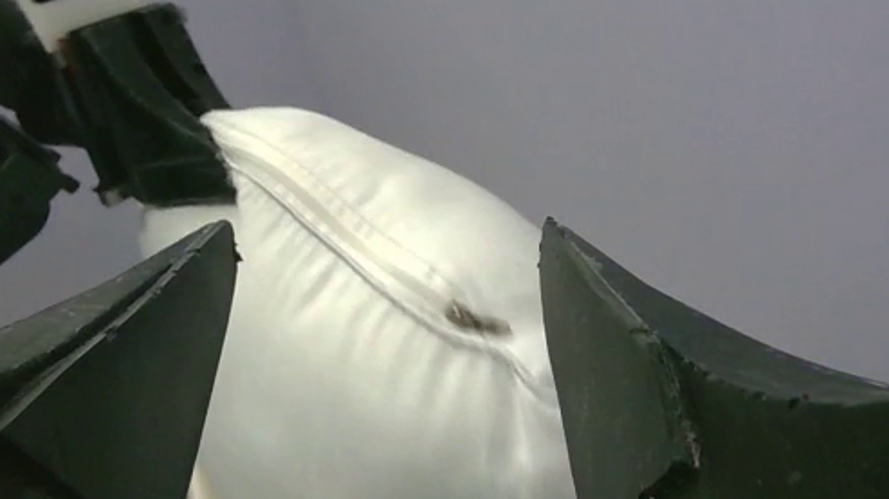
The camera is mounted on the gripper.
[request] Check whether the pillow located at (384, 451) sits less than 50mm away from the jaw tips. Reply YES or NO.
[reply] NO
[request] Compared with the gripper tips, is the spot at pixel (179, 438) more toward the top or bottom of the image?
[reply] bottom
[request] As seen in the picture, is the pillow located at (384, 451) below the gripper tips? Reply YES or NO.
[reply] YES
